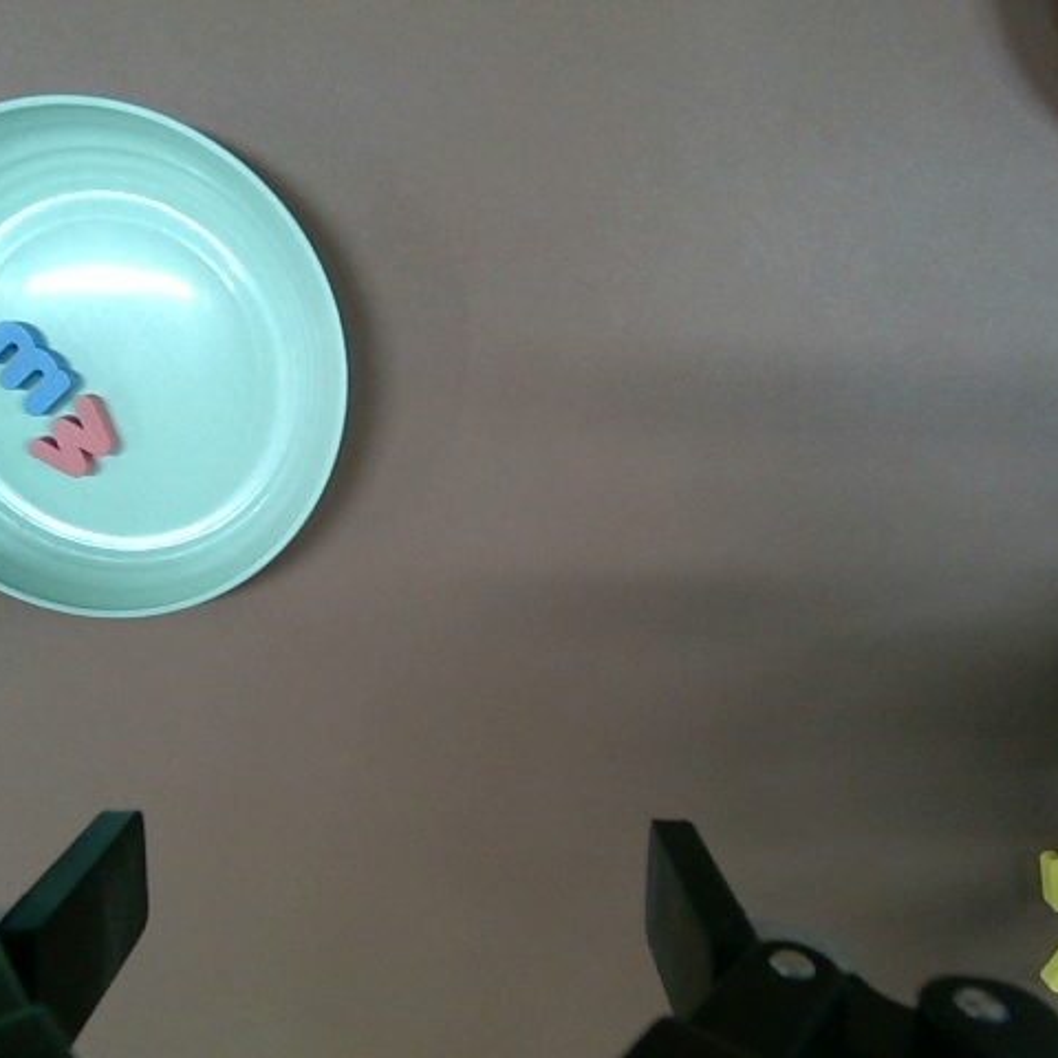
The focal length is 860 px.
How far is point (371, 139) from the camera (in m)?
0.333
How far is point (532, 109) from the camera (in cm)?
33.2
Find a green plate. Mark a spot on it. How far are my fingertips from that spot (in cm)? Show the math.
Where the fingertips would meet: at (398, 861), depth ≈ 16.4 cm
Green plate: at (89, 221), depth ≈ 33.4 cm
Forward = object depth - fingertip depth = 33.4 - 16.4 = 17.0 cm
Right of the fingertips ≈ -13.3 cm
Down from the fingertips ≈ -18.7 cm
Distance = sqrt(forward^2 + right^2 + down^2) = sqrt(17.0^2 + (-13.3)^2 + (-18.7)^2) = 28.6 cm
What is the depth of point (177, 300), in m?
0.343
